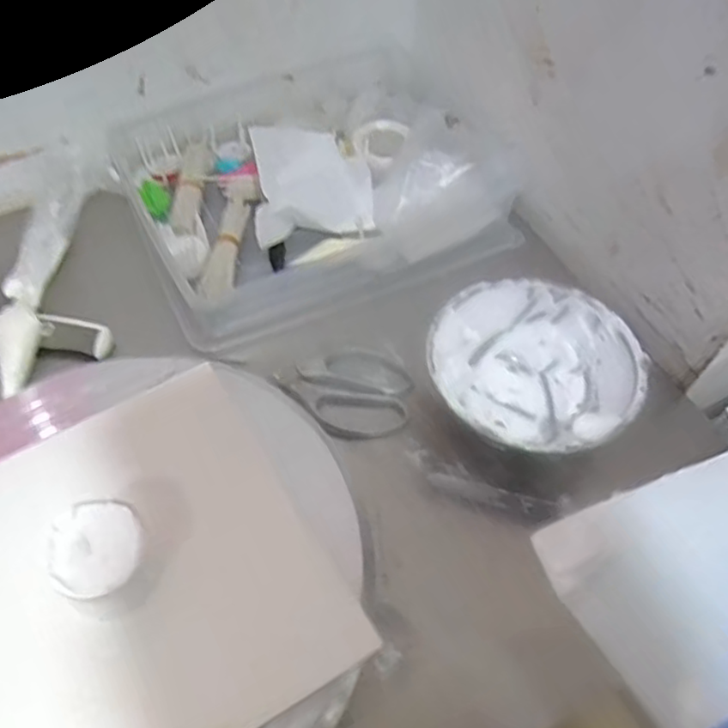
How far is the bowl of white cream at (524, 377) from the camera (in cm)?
57.9
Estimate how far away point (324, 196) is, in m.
0.690
